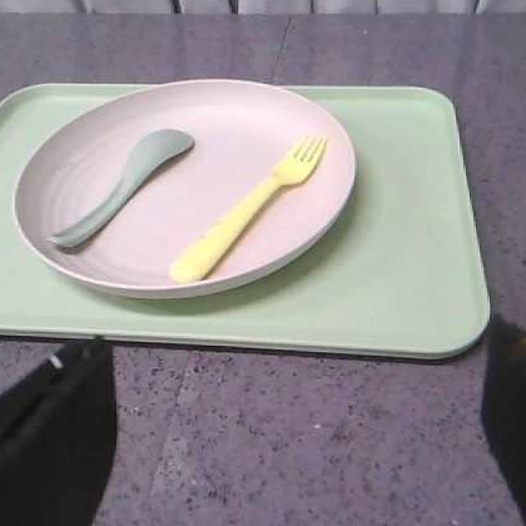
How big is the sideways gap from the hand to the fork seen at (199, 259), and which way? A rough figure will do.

left: 5 centimetres

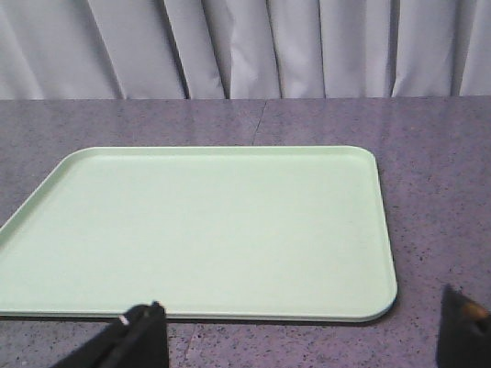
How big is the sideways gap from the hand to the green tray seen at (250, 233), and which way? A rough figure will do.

left: 4 centimetres

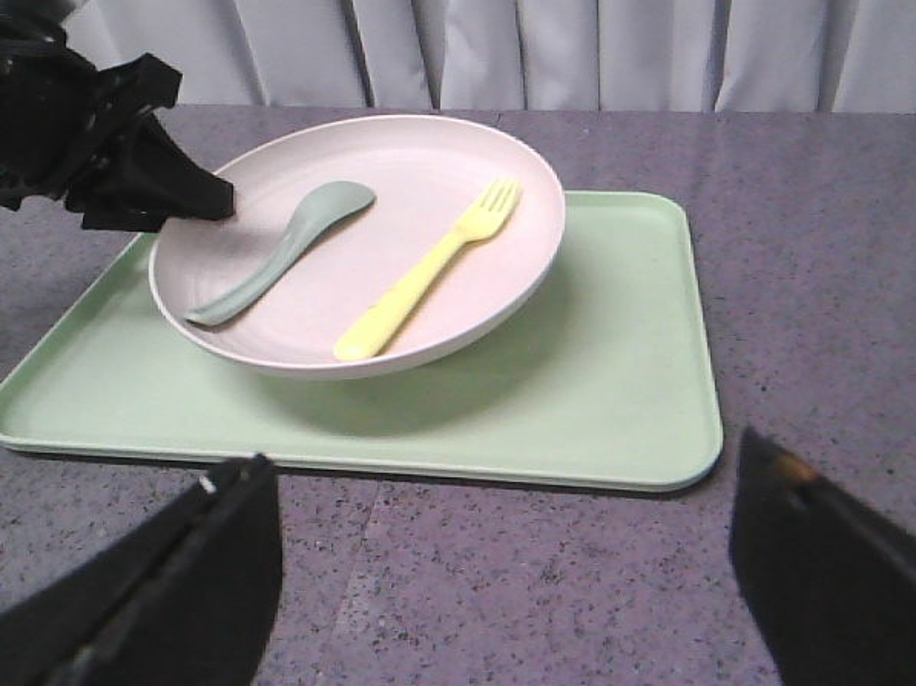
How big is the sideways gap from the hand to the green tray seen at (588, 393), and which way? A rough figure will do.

right: 5 centimetres

